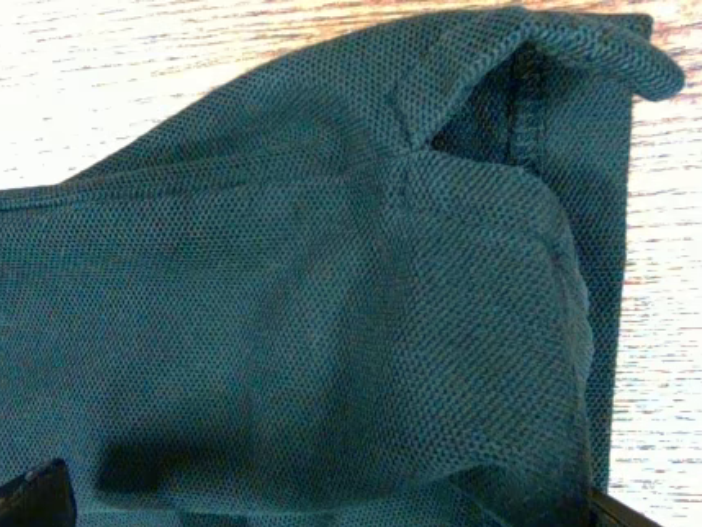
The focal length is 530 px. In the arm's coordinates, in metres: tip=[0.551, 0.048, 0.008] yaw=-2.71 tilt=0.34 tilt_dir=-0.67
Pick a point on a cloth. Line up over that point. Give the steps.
Cloth: pixel (279, 319)
Going straight down, the gripper lands at: (311, 477)
Gap right in the picture ≈ -0.008 m
Gap up in the picture ≈ 0.029 m
Picture right, in the arm's axes = (cos(yaw), sin(yaw)) = (cos(-2.71), sin(-2.71)) = (-0.908, -0.418)
Picture up, in the arm's axes = (-sin(yaw), cos(yaw)) = (0.418, -0.908)
Move = gap right × picture right + gap up × picture up = -0.008 × (-0.908, -0.418) + 0.029 × (0.418, -0.908) = (0.019, -0.023) m
New position = tip + move = (0.551, 0.048) + (0.019, -0.023) = (0.570, 0.025) m
Length of the move = √(0.019² + (-0.023)²) = 0.030 m
Lined up before the move (within 0.02 m)? 0.030 ≥ 0.02, so no
